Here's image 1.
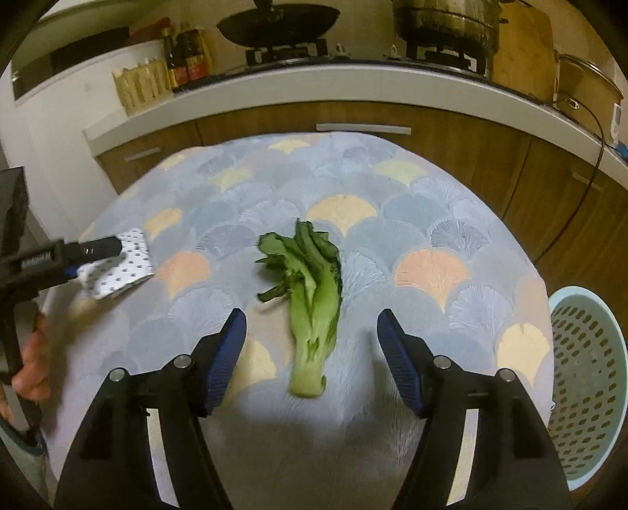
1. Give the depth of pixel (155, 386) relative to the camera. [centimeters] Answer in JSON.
{"result_cm": 6.1}
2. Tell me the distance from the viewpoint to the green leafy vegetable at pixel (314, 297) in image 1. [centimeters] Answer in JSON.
{"result_cm": 13.4}
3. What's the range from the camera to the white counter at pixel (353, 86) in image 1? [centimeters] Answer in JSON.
{"result_cm": 27.3}
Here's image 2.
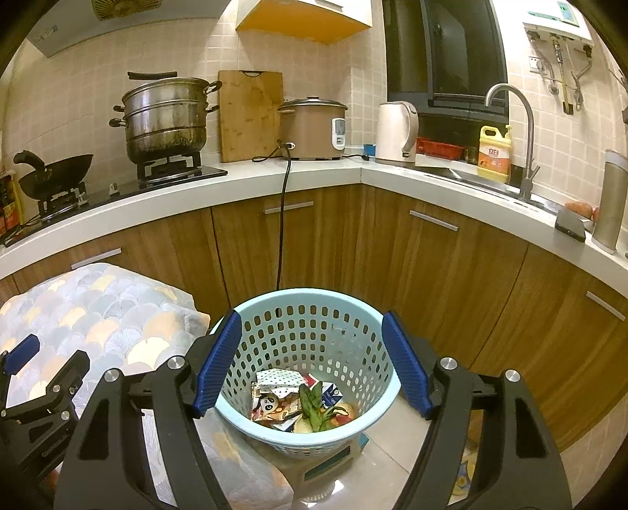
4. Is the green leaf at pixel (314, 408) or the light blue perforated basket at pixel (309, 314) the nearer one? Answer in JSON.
{"result": "green leaf"}
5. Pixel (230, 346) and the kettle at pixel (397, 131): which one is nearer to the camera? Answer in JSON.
{"result": "pixel (230, 346)"}
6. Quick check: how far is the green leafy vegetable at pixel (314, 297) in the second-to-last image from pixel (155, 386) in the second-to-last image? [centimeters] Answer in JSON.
{"result_cm": 9.3}
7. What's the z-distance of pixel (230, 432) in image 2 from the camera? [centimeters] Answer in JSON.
{"result_cm": 21.5}
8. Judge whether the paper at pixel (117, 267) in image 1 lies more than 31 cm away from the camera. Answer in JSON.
{"result": false}
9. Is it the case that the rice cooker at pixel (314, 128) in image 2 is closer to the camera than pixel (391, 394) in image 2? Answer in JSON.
{"result": false}
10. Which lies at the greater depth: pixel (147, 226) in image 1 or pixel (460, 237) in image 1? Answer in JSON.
{"result": "pixel (147, 226) in image 1"}
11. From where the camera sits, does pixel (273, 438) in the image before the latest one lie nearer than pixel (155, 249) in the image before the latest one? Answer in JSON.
{"result": true}
